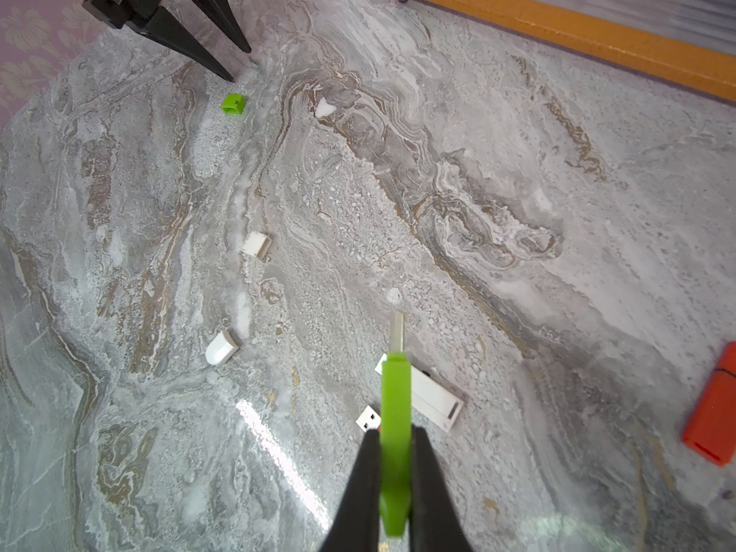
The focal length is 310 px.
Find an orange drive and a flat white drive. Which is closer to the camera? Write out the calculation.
Orange drive: pixel (727, 401), depth: about 14.6 cm
Flat white drive: pixel (431, 396), depth: about 17.6 cm
Comparison: 14.6 < 17.6
Closer to the camera: orange drive
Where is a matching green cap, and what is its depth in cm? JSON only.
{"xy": [233, 104], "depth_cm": 29.9}
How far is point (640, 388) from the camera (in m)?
0.16
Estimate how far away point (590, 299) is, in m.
0.18
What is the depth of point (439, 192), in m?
0.23
